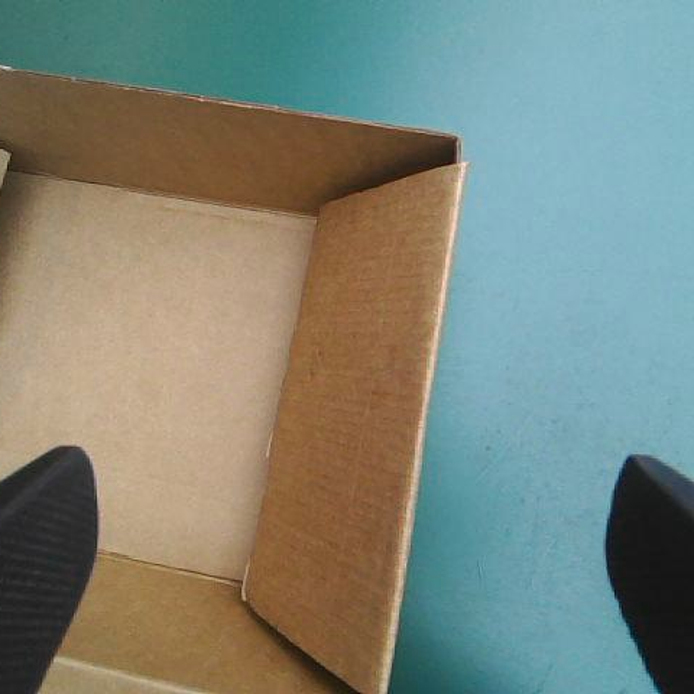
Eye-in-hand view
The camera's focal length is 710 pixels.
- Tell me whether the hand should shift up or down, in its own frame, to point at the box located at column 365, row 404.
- Down.
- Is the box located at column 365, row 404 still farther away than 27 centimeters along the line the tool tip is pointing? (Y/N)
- N.
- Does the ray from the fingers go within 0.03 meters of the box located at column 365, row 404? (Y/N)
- N.
